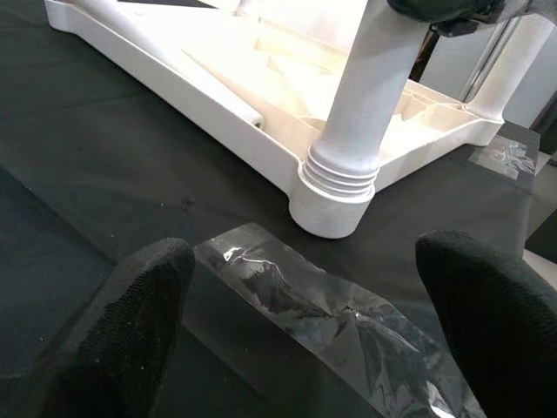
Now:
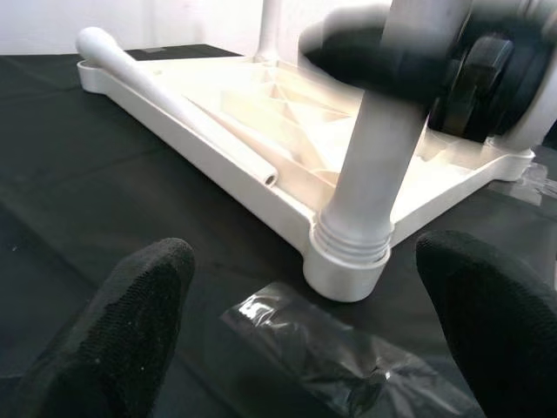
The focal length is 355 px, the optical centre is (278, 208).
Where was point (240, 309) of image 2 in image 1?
[211, 245]
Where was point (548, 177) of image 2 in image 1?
[526, 154]
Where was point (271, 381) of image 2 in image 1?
[239, 313]
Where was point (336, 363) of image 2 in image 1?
[307, 301]
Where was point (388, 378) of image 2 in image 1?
[358, 317]
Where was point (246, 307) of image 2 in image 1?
[218, 244]
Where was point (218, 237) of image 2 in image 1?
[193, 178]
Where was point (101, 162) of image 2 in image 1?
[73, 97]
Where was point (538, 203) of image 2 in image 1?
[514, 176]
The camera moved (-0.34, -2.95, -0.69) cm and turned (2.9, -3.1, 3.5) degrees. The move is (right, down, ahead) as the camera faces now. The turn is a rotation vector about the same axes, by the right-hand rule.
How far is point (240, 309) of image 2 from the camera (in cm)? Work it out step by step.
In image 1: (211, 245)
Lens distortion: small
Without the rotation = (211, 245) rotated by (-2.9, 3.1, -3.5) degrees = (233, 266)
Disparity in y = 266 − 309 = -43 px
Pixels from centre = 266 − 208 = 58 px
Depth = (focal length × move down − pixels from centre × move ahead) / disparity = (355 × (-2.95) − 58 × (-0.69)) / (-43) = (-1047.25 − (-40.02)) / (-43) = -1007.23 / (-43) = 23.4 cm
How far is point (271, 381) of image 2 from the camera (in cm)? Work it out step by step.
In image 1: (239, 313)
Lens distortion: small
Without the rotation = (239, 313) rotated by (-2.9, 3.1, -3.5) degrees = (265, 334)
Disparity in y = 334 − 381 = -47 px
Pixels from centre = 334 − 208 = 126 px
Depth = (focal length × move down − pixels from centre × move ahead) / disparity = (355 × (-2.95) − 126 × (-0.69)) / (-47) = (-1047.25 − (-86.94)) / (-47) = -960.31 / (-47) = 20.4 cm
